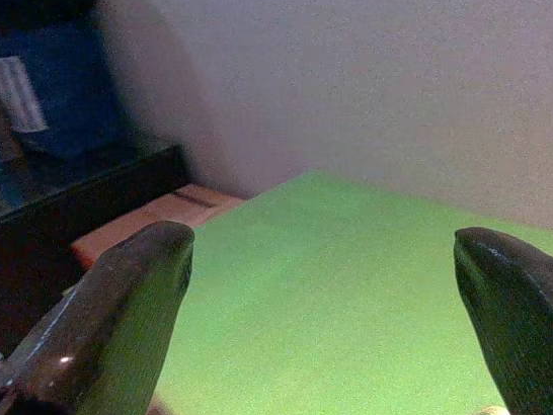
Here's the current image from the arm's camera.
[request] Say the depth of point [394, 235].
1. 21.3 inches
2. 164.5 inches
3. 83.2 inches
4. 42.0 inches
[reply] 1
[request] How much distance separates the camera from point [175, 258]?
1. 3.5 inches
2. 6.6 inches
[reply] 1
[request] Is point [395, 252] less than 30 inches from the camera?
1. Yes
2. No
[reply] 1
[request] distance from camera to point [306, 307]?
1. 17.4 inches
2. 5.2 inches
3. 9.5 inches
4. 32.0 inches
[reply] 1
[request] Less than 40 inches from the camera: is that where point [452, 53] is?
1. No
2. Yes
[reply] 2
